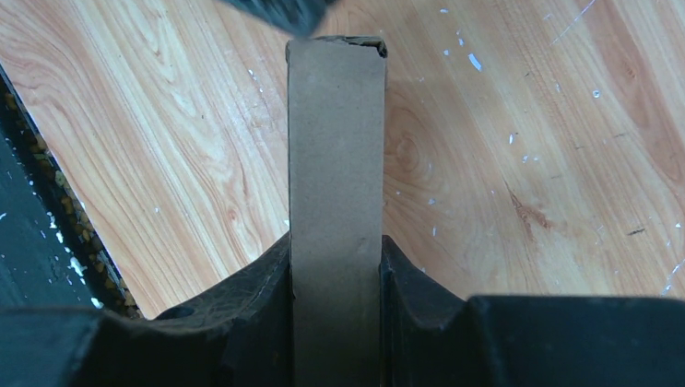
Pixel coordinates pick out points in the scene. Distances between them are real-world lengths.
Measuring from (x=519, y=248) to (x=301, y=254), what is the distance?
121mm

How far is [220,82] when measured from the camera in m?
0.194

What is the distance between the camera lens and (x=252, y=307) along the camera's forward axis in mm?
81

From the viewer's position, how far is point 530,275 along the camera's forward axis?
0.182 metres

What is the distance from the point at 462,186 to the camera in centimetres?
18.2

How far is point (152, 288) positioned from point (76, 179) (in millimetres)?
71

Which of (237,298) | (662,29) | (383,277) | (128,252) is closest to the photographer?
(237,298)

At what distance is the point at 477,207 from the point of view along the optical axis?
7.17 inches

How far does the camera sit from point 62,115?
21.0 centimetres

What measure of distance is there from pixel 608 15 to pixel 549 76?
0.111 feet

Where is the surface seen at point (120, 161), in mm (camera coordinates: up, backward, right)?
(17, -208, -115)

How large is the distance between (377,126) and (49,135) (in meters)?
0.199

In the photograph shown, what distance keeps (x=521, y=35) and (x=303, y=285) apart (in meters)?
0.144

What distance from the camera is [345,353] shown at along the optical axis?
10.7 cm

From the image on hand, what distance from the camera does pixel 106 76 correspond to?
204mm

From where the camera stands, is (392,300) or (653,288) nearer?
(392,300)

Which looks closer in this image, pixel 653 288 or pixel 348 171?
pixel 348 171

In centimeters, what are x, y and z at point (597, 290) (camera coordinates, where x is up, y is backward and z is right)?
(-4.5, -17.8, 11.9)

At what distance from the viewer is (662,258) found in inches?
6.76

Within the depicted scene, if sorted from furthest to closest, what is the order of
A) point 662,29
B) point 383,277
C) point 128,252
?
1. point 128,252
2. point 662,29
3. point 383,277

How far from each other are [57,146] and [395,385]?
0.215 metres

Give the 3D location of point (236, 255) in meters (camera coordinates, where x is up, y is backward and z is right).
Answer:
(-0.032, -0.205, -0.054)

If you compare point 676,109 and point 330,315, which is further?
point 676,109
